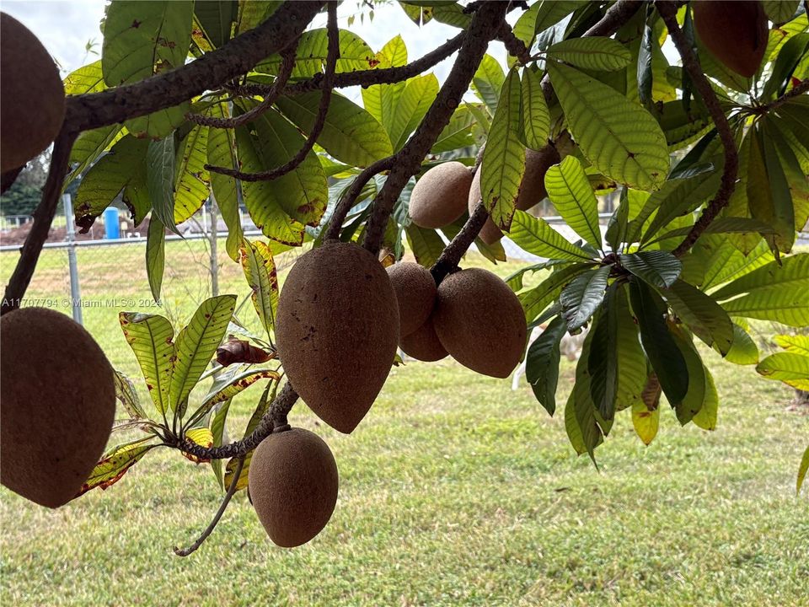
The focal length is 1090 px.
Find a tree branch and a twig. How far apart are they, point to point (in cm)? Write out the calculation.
Tree branch: pixel (254, 437), depth ≈ 112.7 cm
Twig: pixel (365, 75), depth ≈ 98.8 cm
Difference in the image plane ≈ 36.5 cm
Depth difference = 112.7 − 98.8 = 13.9 cm
Straight-line distance = √(difference in the image plane² + depth difference²) = √(36.5² + 13.9²) = 39.1 cm
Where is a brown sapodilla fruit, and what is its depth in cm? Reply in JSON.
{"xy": [338, 330], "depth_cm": 83.2}
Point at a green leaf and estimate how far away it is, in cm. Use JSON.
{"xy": [504, 155], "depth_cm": 108.7}
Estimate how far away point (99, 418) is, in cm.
72.1
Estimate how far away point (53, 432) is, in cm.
70.8
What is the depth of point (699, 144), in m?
1.448
